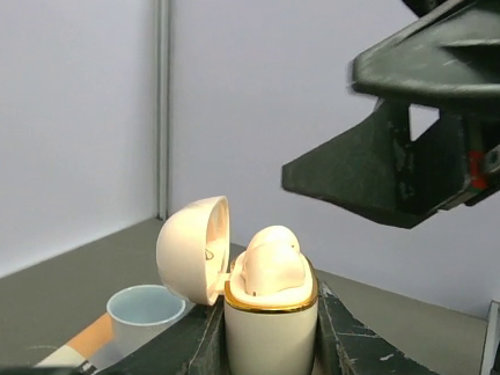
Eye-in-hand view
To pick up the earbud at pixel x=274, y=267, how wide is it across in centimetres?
1.4cm
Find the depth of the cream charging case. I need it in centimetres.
9.9cm
